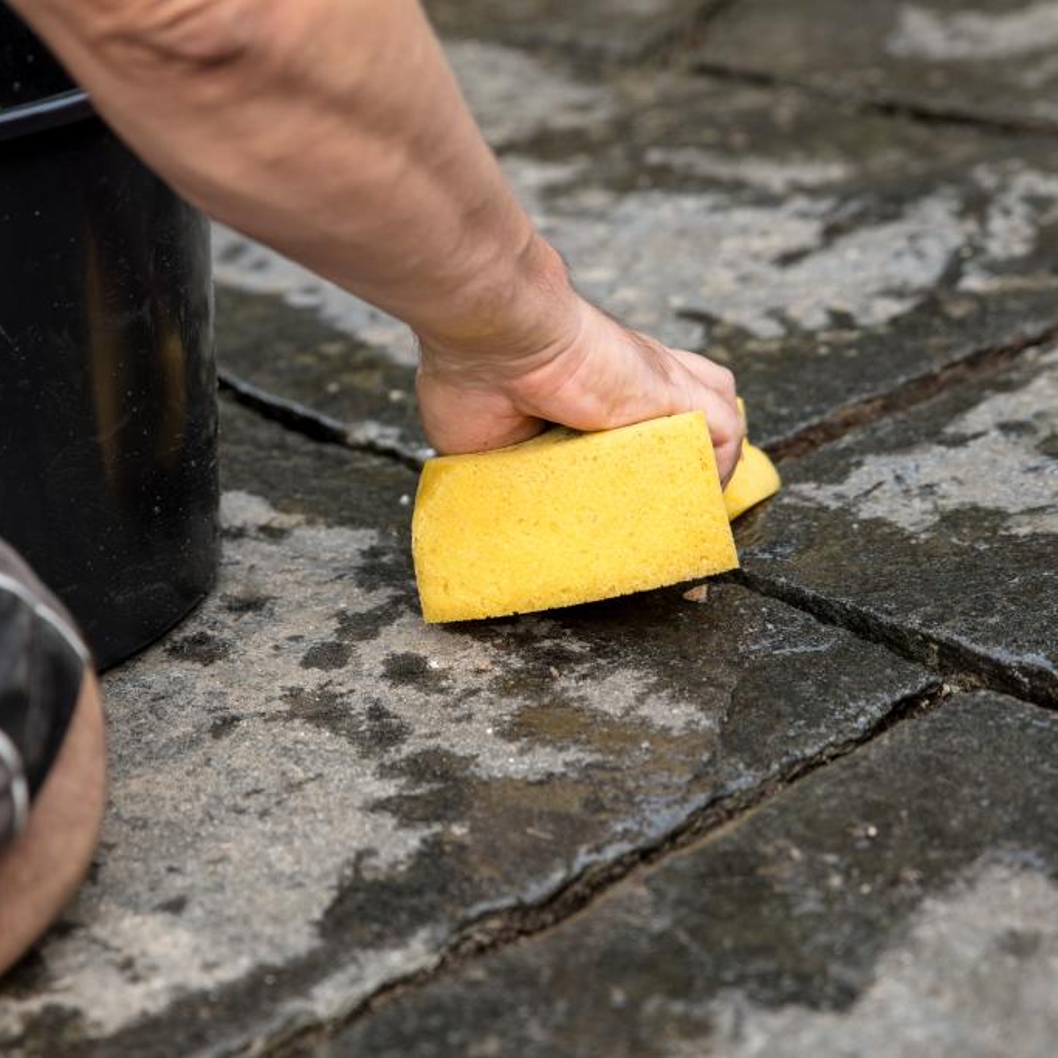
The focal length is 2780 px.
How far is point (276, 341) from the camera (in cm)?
123.1
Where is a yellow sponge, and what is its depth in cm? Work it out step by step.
Position in the image: (569, 519)
Edge pixels: (414, 550), (775, 471)
Apparent size = √((775 - 414)² + (550 - 471)²) = 370 px
Physical size ≈ 12.5 cm
Depth = focal length × physical size / apparent size = 2780 × 12.5 / 370 = 93.9 cm
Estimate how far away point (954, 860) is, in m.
0.833
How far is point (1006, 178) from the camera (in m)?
1.325
